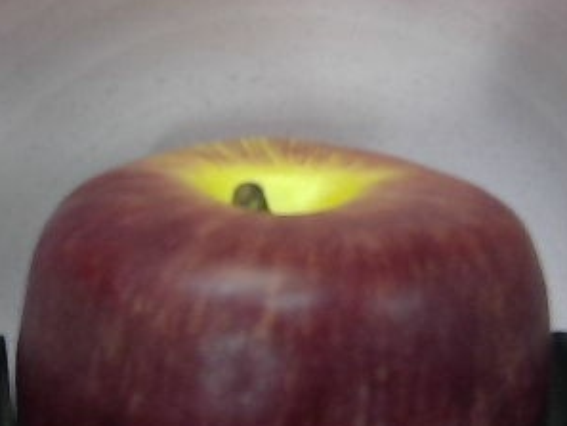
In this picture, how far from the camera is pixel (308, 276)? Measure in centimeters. 10.7 cm
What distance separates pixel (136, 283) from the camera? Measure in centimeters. 10.9 cm
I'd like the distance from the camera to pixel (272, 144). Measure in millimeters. 144 mm
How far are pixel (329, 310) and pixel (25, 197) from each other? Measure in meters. 0.086 m
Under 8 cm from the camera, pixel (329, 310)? No
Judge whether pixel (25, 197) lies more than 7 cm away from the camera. Yes
